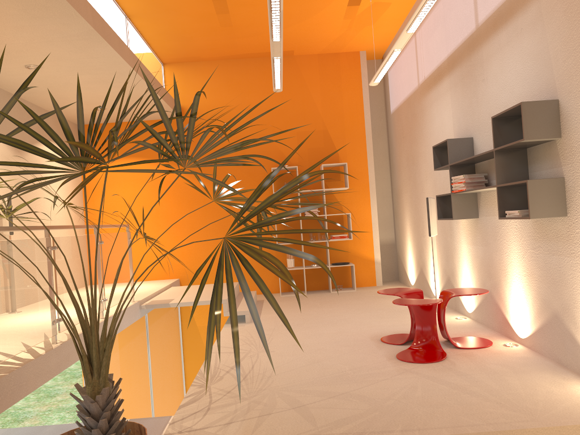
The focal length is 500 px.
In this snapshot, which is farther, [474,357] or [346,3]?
[346,3]

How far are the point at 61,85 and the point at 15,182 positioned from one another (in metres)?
1.31

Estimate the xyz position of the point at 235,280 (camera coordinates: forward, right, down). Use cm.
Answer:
(816, -88, 102)

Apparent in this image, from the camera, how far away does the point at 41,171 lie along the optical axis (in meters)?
2.09

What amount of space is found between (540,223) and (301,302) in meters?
3.92

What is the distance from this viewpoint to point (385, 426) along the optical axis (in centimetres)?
275

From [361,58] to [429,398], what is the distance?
633cm

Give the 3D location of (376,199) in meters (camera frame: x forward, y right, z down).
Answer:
(8.71, 1.51, -0.32)

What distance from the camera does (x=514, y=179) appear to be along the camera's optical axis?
12.6 ft

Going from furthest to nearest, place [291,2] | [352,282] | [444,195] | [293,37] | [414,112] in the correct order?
[352,282], [293,37], [414,112], [291,2], [444,195]

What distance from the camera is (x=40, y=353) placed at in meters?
3.54

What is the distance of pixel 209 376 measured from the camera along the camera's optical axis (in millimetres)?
3876

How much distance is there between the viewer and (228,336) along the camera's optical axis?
5231 mm

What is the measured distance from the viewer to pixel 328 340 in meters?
4.78

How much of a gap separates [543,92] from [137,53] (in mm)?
5130

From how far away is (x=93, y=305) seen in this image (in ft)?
8.96

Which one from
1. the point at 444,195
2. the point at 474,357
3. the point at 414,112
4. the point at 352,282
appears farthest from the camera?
the point at 352,282

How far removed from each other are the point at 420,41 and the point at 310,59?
2.29m

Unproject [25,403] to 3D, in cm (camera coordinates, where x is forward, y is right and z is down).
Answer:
(329, -173, 122)

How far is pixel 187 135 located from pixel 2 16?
279 cm

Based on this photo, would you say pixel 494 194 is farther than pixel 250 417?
Yes

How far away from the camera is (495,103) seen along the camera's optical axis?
4330mm

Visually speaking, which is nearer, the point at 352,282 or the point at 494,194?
the point at 494,194
